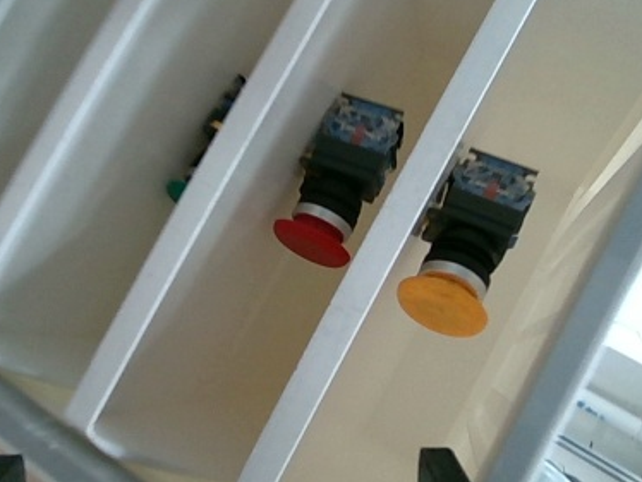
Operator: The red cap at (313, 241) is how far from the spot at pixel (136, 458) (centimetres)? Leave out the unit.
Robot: 11.8
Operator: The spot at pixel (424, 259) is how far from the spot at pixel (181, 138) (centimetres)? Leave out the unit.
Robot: 13.7
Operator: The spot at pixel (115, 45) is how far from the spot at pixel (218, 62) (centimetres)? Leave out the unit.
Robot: 8.2
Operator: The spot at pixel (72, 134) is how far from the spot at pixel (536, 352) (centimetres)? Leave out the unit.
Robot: 18.5
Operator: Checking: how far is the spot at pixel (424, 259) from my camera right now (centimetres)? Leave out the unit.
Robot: 28.7
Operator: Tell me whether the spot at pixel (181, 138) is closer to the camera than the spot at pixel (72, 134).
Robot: No.
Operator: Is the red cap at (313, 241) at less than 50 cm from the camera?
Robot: Yes.
